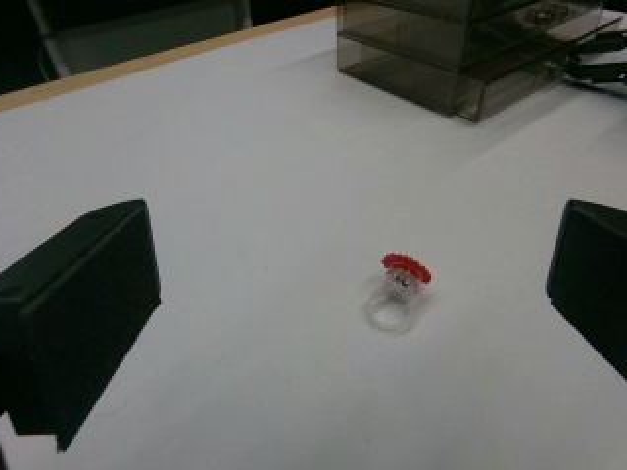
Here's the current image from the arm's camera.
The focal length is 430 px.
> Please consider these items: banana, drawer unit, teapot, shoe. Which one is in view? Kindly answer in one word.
Drawer
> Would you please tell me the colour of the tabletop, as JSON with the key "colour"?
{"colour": "white"}
> Determine whether pixel (83, 259) or the drawer box at pixel (457, 47) is closer to the camera. Reply in plain English.
It's pixel (83, 259).
> How far does the camera sit from pixel (167, 161)? Reply in plain English.
Approximately 0.299 m.
> How far is pixel (200, 75) from the drawer box at pixel (457, 47)? Reply in plain English.
Best guess: 0.246 m.
> Which has more distance from the camera: pixel (200, 75) or pixel (161, 181)? Reply in plain English.
Pixel (200, 75) is further away.
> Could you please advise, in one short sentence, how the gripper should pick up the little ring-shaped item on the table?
Grip it gently by its sides, as it is small and could slip or be crushed.
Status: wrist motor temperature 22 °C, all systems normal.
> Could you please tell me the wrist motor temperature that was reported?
22 °C
